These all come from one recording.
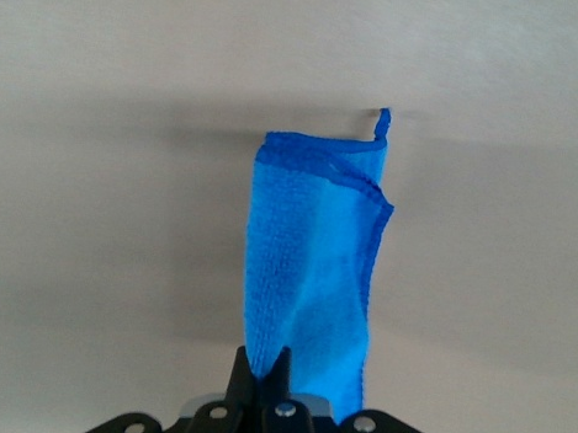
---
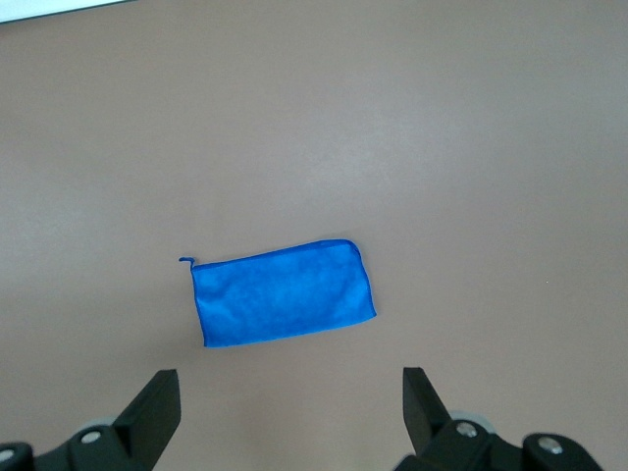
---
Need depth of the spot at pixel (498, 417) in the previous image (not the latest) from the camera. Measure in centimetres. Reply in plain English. About 35.8 cm.
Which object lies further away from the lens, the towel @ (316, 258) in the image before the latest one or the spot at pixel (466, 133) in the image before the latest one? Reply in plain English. I think the spot at pixel (466, 133) in the image before the latest one.
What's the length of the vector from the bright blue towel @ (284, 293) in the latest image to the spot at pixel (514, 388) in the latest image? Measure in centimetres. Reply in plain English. It comes to 44.2 cm.
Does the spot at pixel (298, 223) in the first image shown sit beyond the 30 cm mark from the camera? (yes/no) no
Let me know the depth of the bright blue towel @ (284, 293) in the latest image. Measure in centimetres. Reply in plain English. It's roughly 64.9 cm from the lens.
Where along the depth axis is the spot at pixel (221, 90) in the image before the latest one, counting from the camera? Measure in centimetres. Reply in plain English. 31.7 cm from the camera.
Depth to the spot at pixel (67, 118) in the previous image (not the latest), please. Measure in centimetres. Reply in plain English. Somewhere near 33.6 cm.
